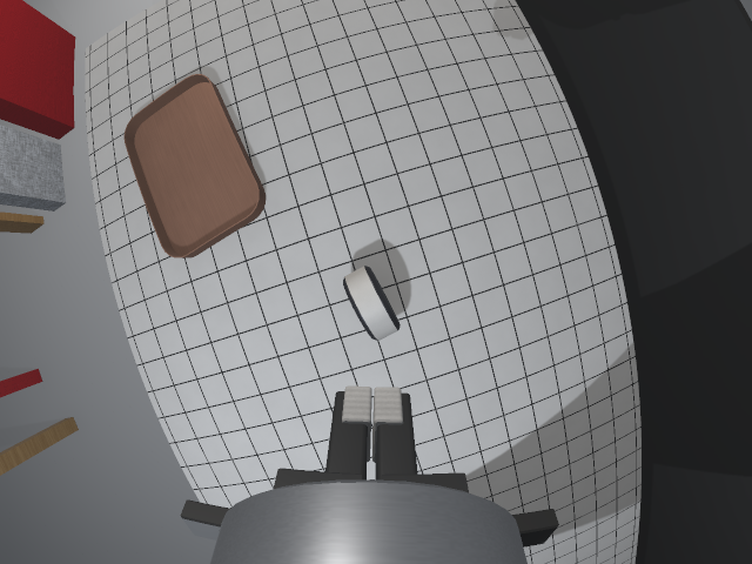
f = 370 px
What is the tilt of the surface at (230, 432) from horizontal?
approx. 0 degrees
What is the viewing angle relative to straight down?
approx. 3 degrees
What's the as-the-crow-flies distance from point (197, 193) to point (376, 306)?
approx. 30.1 centimetres
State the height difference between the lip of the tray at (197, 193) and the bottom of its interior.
approx. 2.6 centimetres
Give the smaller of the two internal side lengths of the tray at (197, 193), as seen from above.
approx. 15.8 centimetres
